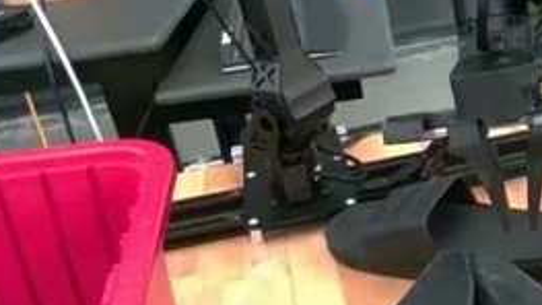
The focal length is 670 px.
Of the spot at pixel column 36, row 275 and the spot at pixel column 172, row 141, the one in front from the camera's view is the spot at pixel column 36, row 275.
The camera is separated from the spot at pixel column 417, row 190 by 0.651 m.
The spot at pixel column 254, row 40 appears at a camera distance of 0.686 m.
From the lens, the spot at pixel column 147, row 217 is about 0.432 m away.
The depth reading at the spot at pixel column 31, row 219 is 0.533 m.
